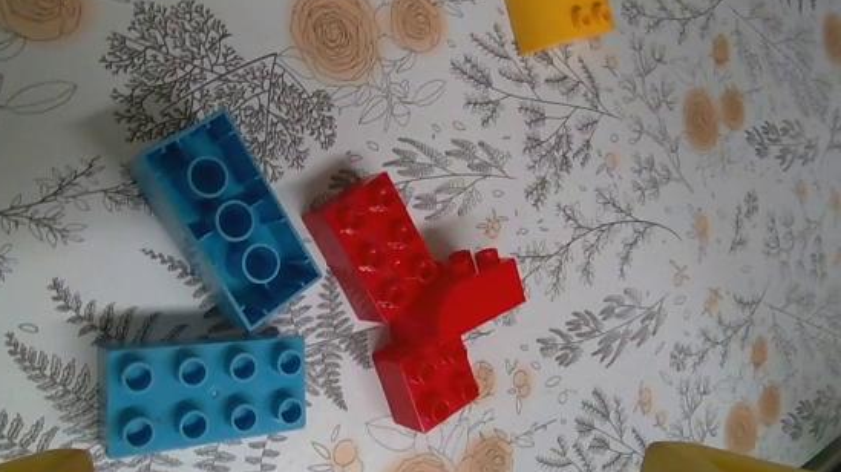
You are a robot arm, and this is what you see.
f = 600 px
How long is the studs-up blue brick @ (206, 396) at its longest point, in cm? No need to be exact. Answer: 6 centimetres
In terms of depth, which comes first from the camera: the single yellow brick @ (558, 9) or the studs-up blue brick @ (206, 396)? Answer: the studs-up blue brick
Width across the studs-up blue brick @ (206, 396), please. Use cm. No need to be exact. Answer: 3 centimetres
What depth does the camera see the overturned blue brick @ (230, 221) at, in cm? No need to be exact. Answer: 19 centimetres
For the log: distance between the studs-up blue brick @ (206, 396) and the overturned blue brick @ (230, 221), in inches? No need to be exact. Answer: 2 inches
